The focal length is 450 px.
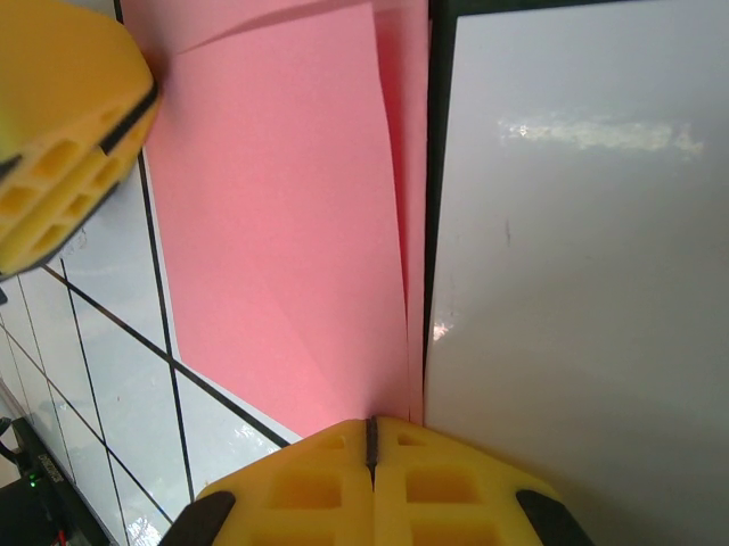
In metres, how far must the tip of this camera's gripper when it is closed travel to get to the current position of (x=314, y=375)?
0.020

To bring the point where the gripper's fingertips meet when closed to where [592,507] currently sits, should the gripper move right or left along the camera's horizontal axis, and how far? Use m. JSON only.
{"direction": "right", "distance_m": 0.032}

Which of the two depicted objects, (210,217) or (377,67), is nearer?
(377,67)

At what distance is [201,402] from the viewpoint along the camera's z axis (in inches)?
5.91

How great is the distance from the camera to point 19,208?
92mm

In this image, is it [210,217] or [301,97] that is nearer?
[301,97]

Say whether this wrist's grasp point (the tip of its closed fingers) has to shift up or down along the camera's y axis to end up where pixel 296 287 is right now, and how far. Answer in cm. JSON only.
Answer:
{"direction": "up", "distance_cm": 3.2}

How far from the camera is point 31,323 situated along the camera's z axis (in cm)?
30.0

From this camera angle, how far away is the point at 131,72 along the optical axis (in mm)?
97

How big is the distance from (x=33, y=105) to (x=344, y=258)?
62 millimetres

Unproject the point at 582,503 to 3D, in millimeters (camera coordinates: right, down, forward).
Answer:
(33, 34, 68)

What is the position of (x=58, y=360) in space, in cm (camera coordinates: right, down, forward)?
(-18.8, 5.1, 27.4)

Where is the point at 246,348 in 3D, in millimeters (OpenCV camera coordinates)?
(-31, 19, 120)

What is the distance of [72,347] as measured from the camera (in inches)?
9.57

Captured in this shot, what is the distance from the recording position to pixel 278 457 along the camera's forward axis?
74 millimetres

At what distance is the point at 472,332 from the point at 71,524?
42.0 centimetres

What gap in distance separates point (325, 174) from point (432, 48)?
29 millimetres

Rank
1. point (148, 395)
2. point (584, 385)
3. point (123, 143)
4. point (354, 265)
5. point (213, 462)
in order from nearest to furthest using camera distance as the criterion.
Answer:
point (584, 385)
point (354, 265)
point (123, 143)
point (213, 462)
point (148, 395)

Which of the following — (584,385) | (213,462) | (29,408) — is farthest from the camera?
(29,408)

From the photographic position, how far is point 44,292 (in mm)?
252

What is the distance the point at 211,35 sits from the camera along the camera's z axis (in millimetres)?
94

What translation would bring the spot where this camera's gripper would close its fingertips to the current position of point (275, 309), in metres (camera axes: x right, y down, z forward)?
(-0.023, -0.027, 0.013)

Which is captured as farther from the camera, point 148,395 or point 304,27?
point 148,395

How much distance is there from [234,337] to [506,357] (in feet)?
0.257

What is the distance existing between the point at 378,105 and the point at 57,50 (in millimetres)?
64

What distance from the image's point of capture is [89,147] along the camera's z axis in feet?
0.317
